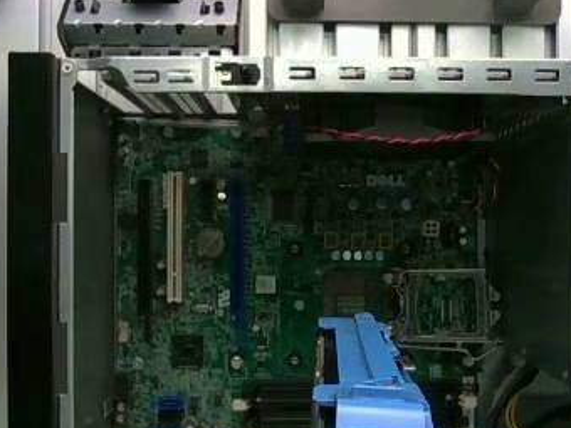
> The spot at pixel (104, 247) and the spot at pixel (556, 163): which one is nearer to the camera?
the spot at pixel (556, 163)
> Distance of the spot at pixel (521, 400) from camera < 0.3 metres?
no
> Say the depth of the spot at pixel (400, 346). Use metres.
0.441 metres
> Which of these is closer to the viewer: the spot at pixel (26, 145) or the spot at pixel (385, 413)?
the spot at pixel (385, 413)
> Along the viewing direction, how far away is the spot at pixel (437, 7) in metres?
0.460 metres
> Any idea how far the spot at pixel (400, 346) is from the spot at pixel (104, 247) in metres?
0.201 metres
